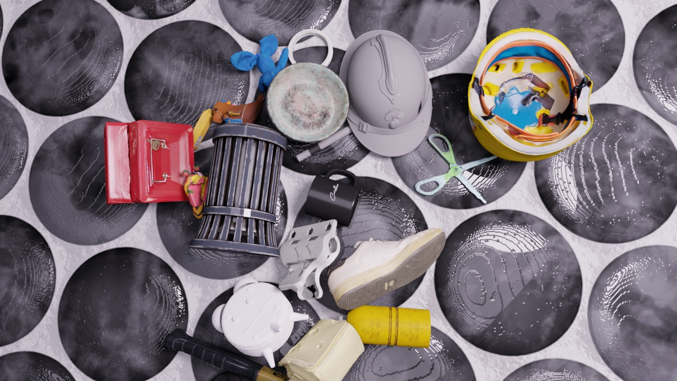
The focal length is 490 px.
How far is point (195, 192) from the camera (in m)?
0.922
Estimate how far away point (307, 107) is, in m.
0.915
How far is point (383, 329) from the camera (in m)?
0.860
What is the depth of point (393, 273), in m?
0.868
